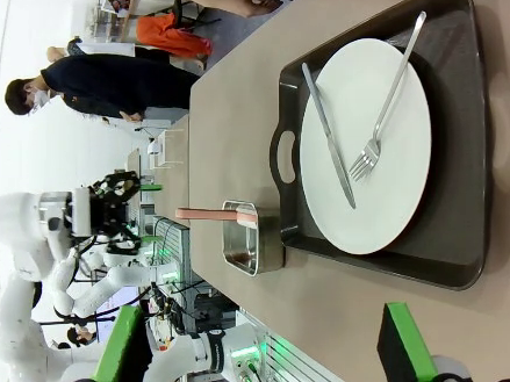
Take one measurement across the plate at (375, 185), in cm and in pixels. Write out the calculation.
True size ≈ 25.4 cm
Edges: (365, 38), (365, 253)
Size in the image = 253 - 38 = 215 px
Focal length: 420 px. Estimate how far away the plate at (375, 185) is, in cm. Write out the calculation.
Distance = focal length · true size / size in the image = 420 · 25.4 / 215 = 49.6 cm
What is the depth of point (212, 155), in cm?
110.2
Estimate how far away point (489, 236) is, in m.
0.35
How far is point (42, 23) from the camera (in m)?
3.93
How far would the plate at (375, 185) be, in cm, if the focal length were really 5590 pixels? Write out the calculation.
Distance = focal length · true size / size in the image = 5590 · 25.4 / 215 = 660.4 cm
